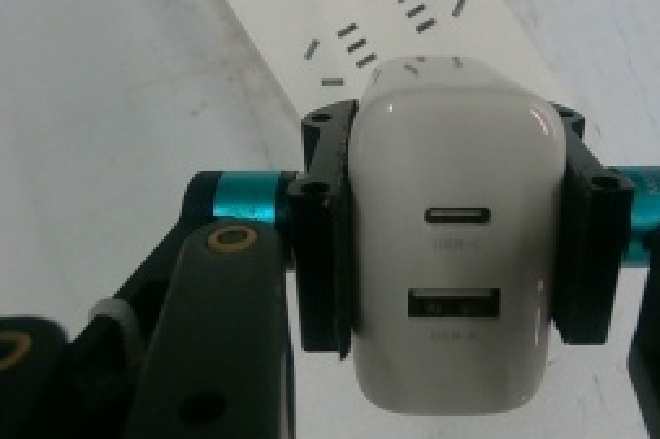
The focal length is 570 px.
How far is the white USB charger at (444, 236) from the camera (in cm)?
9.3
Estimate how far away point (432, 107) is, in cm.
8.7
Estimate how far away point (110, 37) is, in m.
0.219
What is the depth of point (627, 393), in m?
0.228
